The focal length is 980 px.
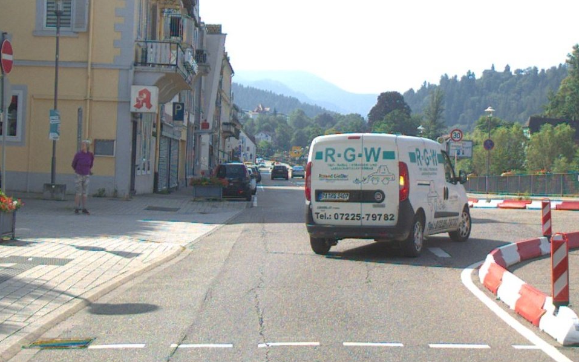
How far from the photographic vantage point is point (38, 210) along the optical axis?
2407 cm

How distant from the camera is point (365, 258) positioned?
1470cm

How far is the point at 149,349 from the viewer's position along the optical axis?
305 inches

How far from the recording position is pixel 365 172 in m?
14.8

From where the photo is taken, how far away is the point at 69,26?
31.6 metres

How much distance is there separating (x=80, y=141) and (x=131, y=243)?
9387 mm

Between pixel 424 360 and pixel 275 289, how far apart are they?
13.3 ft

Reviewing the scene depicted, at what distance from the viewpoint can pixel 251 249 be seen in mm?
16113

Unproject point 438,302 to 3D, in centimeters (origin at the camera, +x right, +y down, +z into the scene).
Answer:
(157, 121, 1034)

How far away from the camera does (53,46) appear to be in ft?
103

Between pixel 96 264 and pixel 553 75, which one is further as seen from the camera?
pixel 96 264

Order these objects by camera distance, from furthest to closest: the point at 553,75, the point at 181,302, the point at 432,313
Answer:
the point at 181,302
the point at 432,313
the point at 553,75

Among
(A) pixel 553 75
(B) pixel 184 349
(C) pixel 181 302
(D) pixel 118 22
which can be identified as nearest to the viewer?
(B) pixel 184 349

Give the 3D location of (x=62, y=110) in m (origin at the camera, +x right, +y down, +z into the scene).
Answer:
(-7.31, -2.17, 31.39)

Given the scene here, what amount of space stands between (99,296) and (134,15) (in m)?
21.6

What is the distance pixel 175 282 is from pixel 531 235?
9.09 m

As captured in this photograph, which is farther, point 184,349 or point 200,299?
point 200,299

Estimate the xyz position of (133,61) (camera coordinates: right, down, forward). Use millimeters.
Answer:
(-5026, -3668, 31352)

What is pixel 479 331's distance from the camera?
344 inches

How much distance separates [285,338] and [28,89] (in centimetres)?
2505

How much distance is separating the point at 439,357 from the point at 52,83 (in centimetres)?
2585

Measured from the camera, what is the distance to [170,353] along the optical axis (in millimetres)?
7750

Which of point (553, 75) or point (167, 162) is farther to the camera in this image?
point (167, 162)
